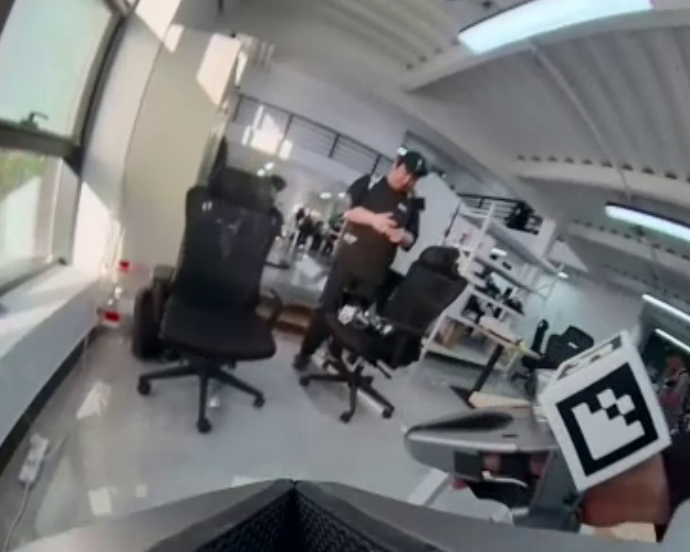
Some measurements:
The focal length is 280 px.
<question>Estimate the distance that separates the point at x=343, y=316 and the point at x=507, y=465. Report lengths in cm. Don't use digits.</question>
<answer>One hundred sixty-five centimetres</answer>
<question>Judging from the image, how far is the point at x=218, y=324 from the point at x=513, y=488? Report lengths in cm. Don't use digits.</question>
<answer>One hundred nineteen centimetres</answer>
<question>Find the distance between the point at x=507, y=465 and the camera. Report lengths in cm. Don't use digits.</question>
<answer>Sixteen centimetres</answer>
